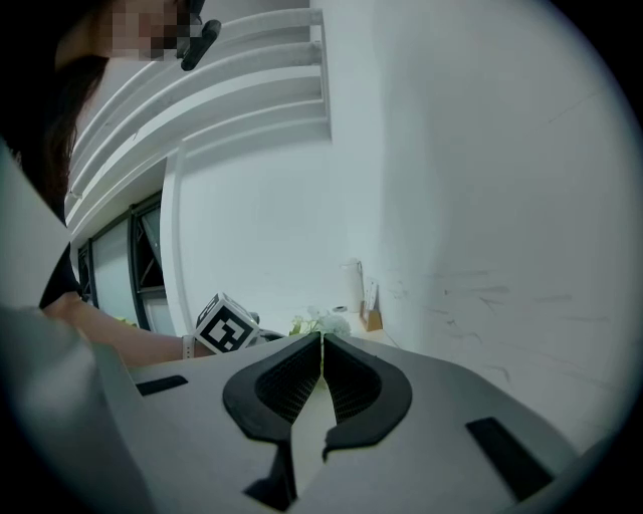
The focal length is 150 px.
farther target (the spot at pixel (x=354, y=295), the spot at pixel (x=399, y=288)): spot at pixel (x=354, y=295)
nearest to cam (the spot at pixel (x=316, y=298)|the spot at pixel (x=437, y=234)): spot at pixel (x=437, y=234)
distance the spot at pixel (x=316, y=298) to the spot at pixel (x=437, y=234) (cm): 59
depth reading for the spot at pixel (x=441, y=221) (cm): 15
